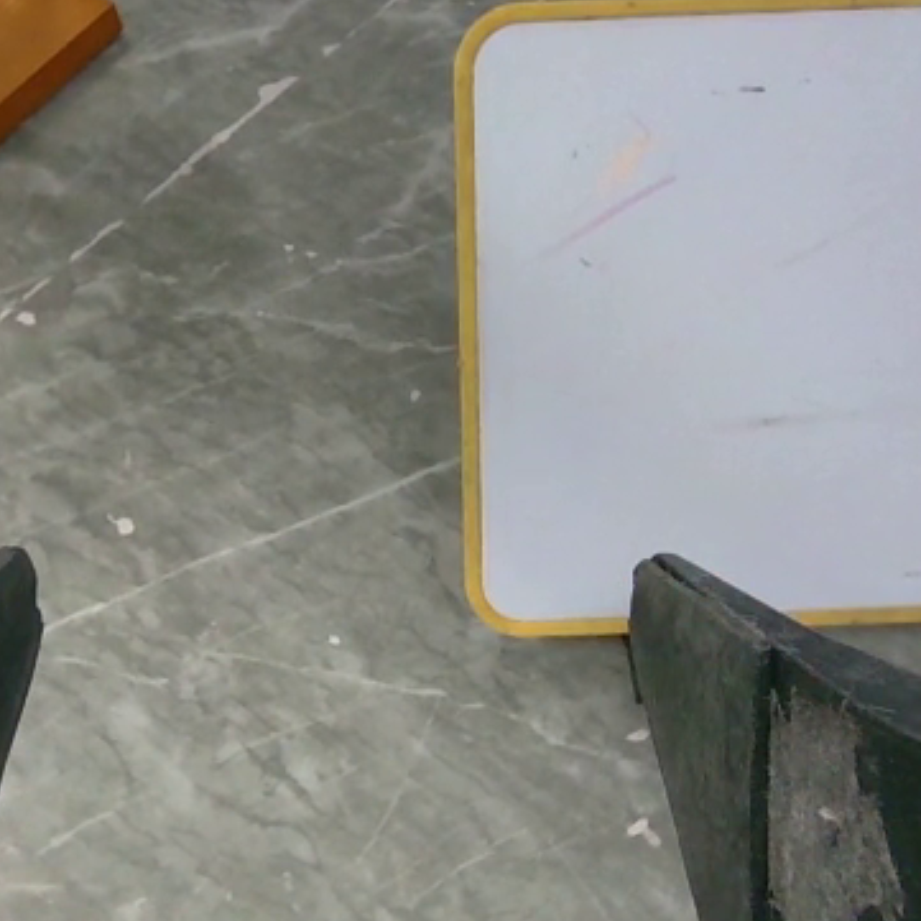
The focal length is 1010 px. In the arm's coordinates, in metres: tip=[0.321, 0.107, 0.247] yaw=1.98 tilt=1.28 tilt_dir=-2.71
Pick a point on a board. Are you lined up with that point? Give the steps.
Board: at (815, 256)
Going straight down, the gripper lands at: (397, 746)
Error right in the image ~ 0.140 m
Error up in the image ~ 0.144 m
Image right, in the arm's axes = (cos(yaw), sin(yaw)) = (cos(1.98), sin(1.98)) = (-0.398, 0.917)
Image up, in the arm's axes = (-sin(yaw), cos(yaw)) = (-0.917, -0.398)
Move = error right * image right + error up * image up = 0.140 * (-0.398, 0.917) + 0.144 * (-0.917, -0.398) = (-0.188, 0.071) m
New position = tip + move = (0.321, 0.107) + (-0.188, 0.071) = (0.133, 0.178) m
Distance to move = sqrt((-0.188)**2 + 0.071**2) = 0.201 m
Lined up (within 0.02 m)? 0.201 >= 0.02, so no
